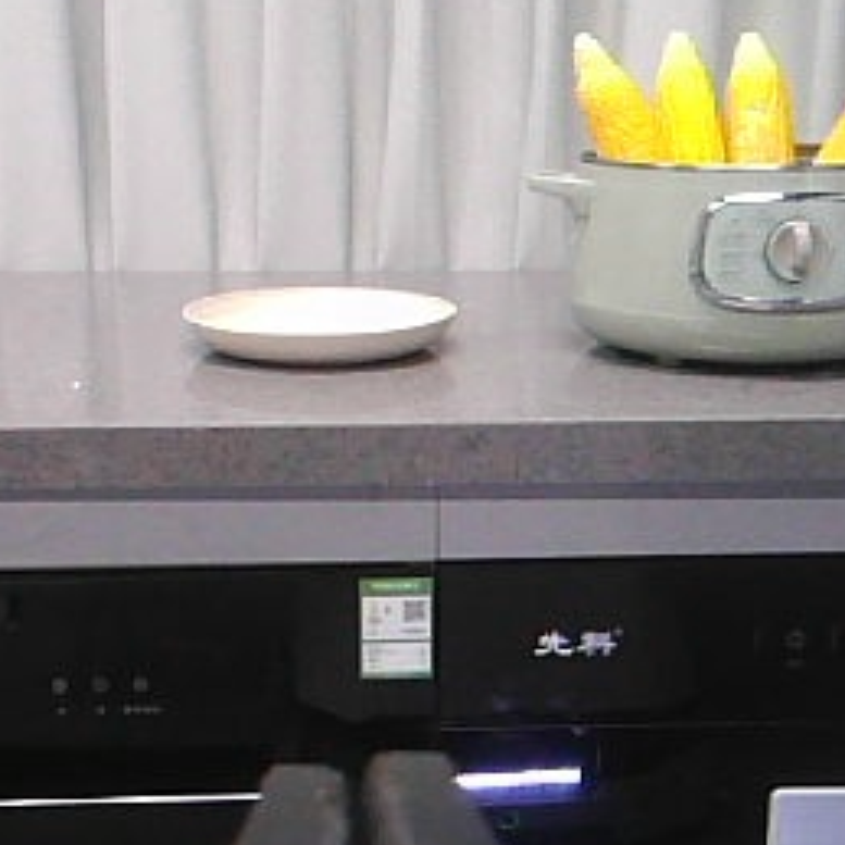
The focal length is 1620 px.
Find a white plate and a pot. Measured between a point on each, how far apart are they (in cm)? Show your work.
White plate: pixel (318, 337), depth: about 105.1 cm
Pot: pixel (797, 262), depth: about 99.5 cm
Gap in the image plane: about 29.8 cm
Depth gap = 105.1 - 99.5 = 5.6 cm
Distance = sqrt(gap in the image plane^2 + depth gap^2) = sqrt(29.8^2 + 5.6^2) = 30.3 cm
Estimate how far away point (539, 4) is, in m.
1.451
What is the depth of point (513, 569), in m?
0.965
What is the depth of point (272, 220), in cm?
152.2
